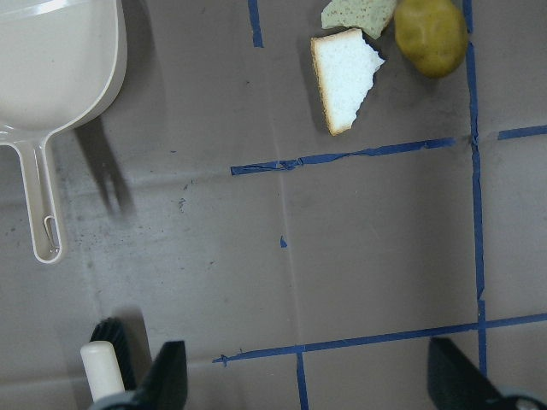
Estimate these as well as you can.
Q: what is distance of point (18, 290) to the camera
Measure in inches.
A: Approximately 19.3 in.
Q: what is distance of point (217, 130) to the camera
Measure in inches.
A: Approximately 18.1 in.
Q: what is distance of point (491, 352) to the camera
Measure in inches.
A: Approximately 20.4 in.
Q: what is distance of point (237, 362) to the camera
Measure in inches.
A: Approximately 20.3 in.
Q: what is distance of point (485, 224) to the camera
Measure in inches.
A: Approximately 19.0 in.
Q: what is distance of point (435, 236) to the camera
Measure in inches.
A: Approximately 19.1 in.
